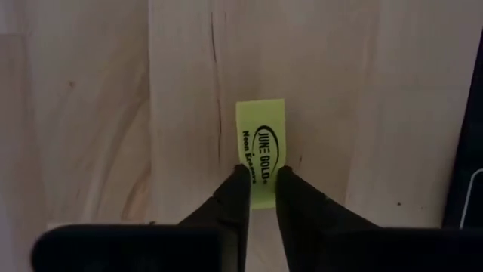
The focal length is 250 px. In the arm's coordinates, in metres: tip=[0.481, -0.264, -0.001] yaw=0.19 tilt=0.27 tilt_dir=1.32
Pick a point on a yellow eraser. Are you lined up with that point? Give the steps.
Yellow eraser: pixel (261, 152)
Going straight down, the gripper lands at: (265, 180)
Gap right in the picture ≈ -0.003 m
Gap up in the picture ≈ 0.014 m
Picture right, in the arm's axes = (cos(yaw), sin(yaw)) = (cos(0.19), sin(0.19)) = (0.982, 0.189)
Picture up, in the arm's axes = (-sin(yaw), cos(yaw)) = (-0.189, 0.982)
Move = gap right × picture right + gap up × picture up = -0.003 × (0.982, 0.189) + 0.014 × (-0.189, 0.982) = (-0.006, 0.013) m
Target = tip + move = (0.481, -0.264) + (-0.006, 0.013) = (0.475, -0.251) m
Distance to move = √((-0.006)² + 0.013²) = 0.014 m
Lined up (within 0.02 m)? 0.014 < 0.02, so yes
